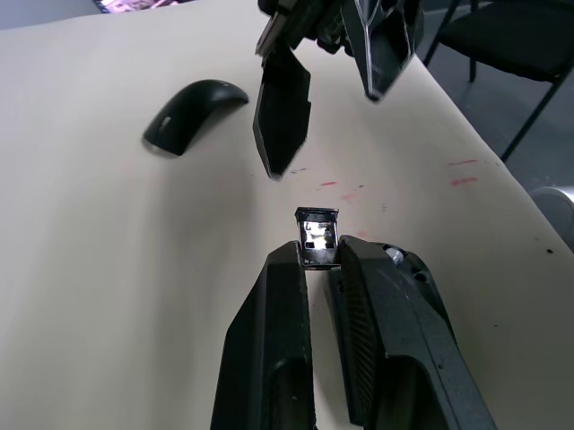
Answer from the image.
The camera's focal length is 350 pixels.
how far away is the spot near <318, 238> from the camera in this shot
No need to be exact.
4 inches

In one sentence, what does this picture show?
Black gripper fingers hold a small, shiny dark-edged piece over a pale table, with another black gripper and a curved black object further back.

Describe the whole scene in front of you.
Your black gripper fingers reach in from the bottom over a pale tabletop with a few red marks, holding a small shiny piece between their tips. Another dark gripper hangs down from the top, near a curved black object that looks like a computer mouse. A black chair stands on the grey floor beyond the table's right edge.

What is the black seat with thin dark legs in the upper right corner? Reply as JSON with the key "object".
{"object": "chair"}

